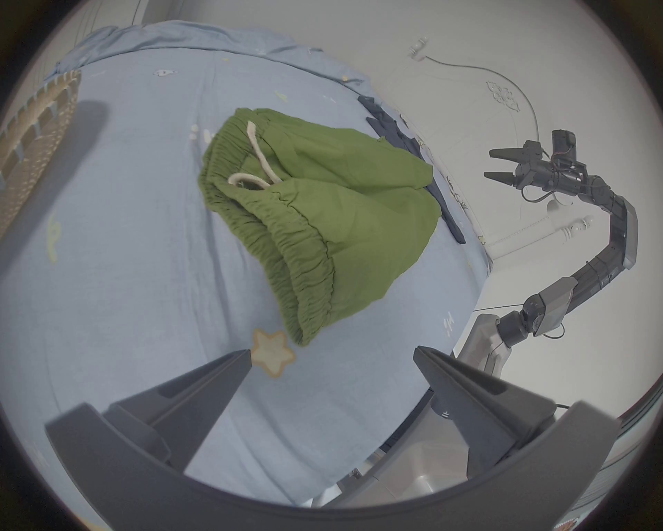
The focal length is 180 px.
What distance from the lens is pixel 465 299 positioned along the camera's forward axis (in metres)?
0.37

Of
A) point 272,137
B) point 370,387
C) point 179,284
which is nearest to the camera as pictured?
point 179,284

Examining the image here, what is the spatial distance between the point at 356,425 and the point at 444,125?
4.042 ft

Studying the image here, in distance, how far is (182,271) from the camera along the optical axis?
0.352ft

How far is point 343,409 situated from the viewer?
13.2cm

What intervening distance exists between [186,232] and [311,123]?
256mm

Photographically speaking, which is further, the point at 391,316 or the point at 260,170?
the point at 391,316

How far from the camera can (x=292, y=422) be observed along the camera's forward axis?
4.22 inches

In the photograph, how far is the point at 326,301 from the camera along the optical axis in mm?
121

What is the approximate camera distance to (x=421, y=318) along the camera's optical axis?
24.0 centimetres

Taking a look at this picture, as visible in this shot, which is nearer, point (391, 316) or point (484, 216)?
point (391, 316)

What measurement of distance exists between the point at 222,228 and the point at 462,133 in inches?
44.50

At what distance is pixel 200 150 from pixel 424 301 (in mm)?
359

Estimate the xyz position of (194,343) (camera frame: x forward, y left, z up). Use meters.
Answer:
(0.096, 0.093, -0.052)

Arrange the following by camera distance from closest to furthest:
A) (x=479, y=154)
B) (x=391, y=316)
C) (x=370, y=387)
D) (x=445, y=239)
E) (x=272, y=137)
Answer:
(x=272, y=137), (x=370, y=387), (x=391, y=316), (x=445, y=239), (x=479, y=154)

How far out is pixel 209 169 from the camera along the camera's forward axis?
112 mm

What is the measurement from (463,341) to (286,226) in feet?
1.44

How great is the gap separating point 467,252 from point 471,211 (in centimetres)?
39.1

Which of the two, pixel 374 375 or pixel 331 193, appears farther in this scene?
pixel 374 375

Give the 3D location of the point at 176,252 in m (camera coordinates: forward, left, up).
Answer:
(0.109, 0.117, 0.009)

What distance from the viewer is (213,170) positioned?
0.11 m

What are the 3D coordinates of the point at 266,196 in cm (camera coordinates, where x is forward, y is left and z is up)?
(10.6, 4.2, 4.4)

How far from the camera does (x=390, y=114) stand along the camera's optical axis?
2.505 feet
